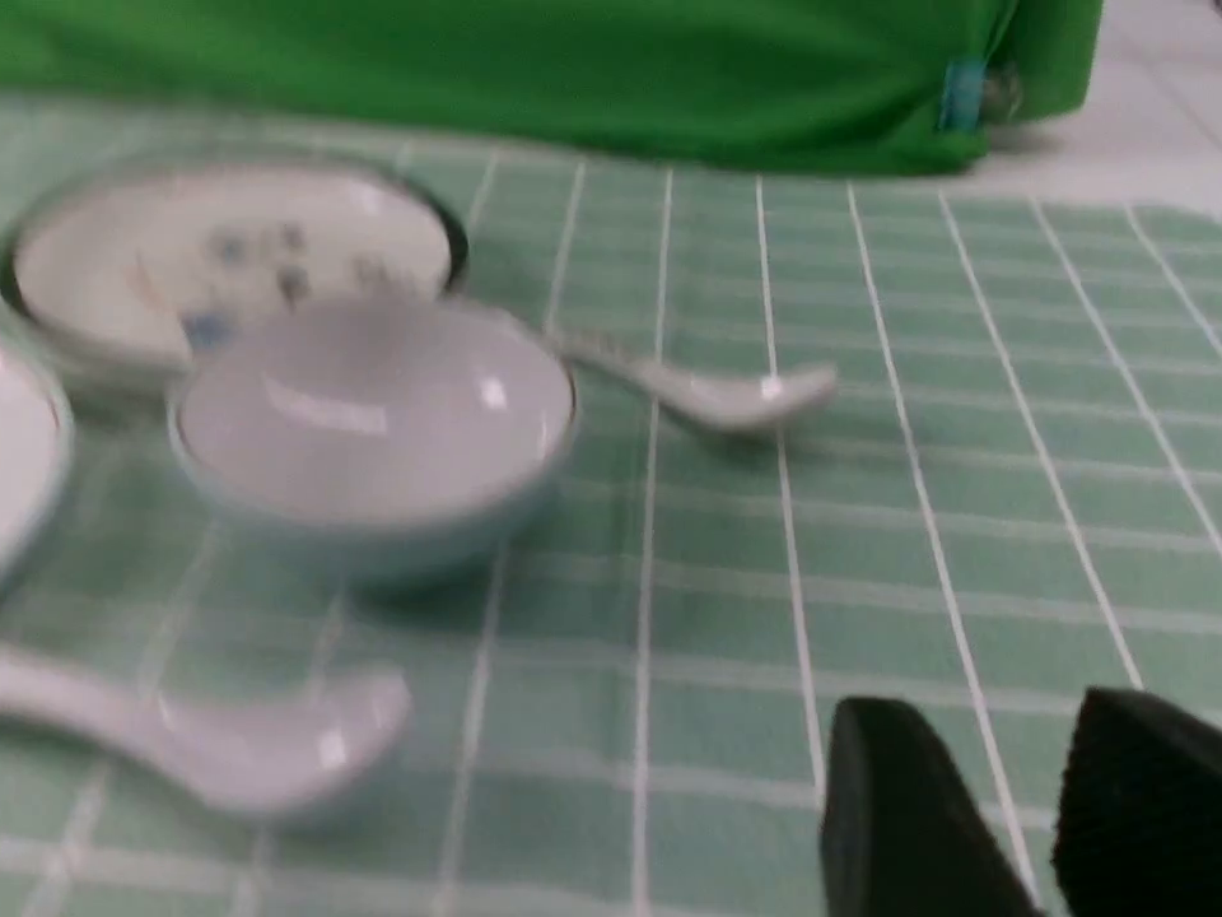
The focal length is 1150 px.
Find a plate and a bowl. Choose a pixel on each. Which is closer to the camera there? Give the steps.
Plate: pixel (158, 252), depth ~ 52.2 cm
Bowl: pixel (373, 422), depth ~ 42.3 cm
Comparison: 42.3 < 52.2
Closer to the camera: bowl
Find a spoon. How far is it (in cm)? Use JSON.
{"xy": [265, 759], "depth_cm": 30.1}
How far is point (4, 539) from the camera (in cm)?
35.4
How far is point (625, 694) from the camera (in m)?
0.34
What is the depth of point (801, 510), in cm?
40.6
